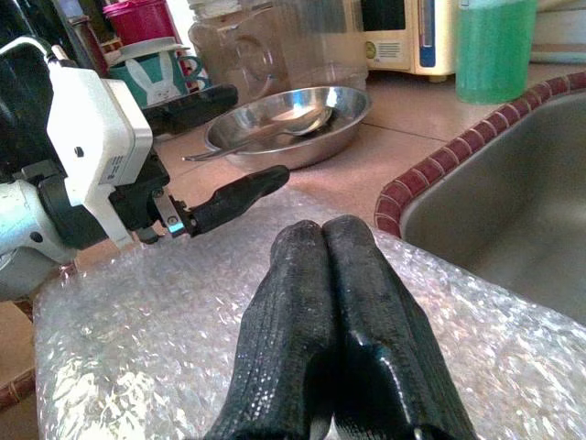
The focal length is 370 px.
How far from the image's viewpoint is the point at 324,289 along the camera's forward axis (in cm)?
6.7

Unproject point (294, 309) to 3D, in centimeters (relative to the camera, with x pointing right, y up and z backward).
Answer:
(0.0, -1.6, -6.1)

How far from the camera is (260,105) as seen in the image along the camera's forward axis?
1.351ft

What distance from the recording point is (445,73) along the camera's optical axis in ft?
1.224

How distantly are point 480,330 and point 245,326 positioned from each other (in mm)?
105

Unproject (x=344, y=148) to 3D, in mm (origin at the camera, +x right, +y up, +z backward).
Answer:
(45, 60, -328)

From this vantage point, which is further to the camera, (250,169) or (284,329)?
(250,169)

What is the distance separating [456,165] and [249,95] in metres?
0.263

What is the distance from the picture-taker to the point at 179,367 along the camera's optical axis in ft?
0.507

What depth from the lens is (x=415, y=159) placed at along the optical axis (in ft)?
0.956

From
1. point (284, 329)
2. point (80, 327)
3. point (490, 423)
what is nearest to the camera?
point (284, 329)

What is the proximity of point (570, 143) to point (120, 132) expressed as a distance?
0.408 m

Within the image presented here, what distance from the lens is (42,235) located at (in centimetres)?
19.3

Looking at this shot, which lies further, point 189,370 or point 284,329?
point 189,370

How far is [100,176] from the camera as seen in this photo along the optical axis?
170mm

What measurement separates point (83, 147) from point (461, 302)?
0.579ft

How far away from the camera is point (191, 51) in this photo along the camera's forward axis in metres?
0.469

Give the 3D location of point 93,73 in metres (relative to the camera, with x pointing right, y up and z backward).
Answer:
(-0.093, 0.066, -0.169)

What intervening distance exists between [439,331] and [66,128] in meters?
0.187

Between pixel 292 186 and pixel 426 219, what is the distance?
107 millimetres

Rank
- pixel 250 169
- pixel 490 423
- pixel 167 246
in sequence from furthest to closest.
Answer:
pixel 250 169
pixel 167 246
pixel 490 423

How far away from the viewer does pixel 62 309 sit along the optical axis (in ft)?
0.688

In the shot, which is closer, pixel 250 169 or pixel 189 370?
pixel 189 370
